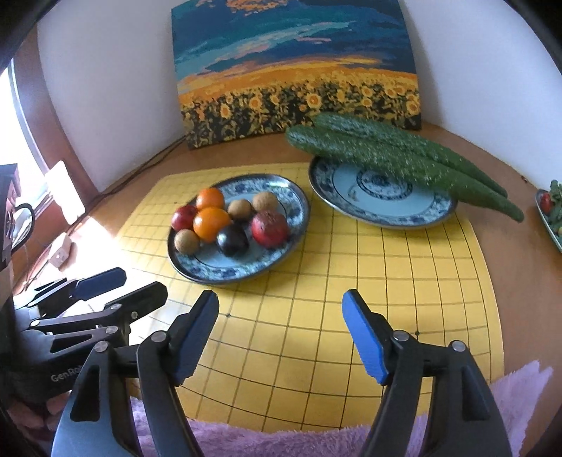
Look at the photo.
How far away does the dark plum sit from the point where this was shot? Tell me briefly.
Around 17.3 centimeters.
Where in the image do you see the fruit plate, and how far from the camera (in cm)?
column 281, row 257, 16.6 centimeters
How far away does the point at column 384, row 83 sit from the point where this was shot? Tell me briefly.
29.5 centimeters, roughly.
